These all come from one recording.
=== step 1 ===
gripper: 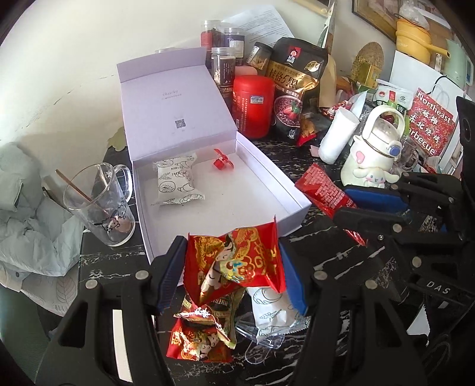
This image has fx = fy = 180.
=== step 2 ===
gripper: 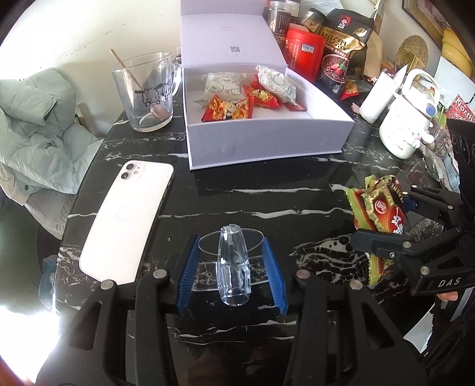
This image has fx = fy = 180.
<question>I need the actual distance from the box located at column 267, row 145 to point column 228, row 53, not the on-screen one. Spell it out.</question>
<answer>Twenty-five centimetres</answer>
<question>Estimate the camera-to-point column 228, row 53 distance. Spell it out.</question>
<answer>Thirty centimetres</answer>
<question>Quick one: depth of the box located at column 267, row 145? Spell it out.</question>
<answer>Twenty centimetres</answer>
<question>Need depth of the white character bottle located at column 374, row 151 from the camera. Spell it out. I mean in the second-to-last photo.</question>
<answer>Twenty-four centimetres</answer>
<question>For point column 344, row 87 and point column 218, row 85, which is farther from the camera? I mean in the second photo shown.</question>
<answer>Point column 344, row 87</answer>
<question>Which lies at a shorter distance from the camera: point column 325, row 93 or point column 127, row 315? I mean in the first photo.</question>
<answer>Point column 127, row 315</answer>
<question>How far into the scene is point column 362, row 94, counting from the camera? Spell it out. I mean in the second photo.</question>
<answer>Thirty-three centimetres</answer>
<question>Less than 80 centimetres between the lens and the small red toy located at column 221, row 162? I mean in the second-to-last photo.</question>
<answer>Yes</answer>
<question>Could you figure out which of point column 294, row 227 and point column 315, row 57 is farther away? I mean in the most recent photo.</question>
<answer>Point column 315, row 57</answer>
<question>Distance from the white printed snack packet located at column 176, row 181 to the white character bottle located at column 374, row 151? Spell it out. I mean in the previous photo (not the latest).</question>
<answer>Thirty-four centimetres</answer>
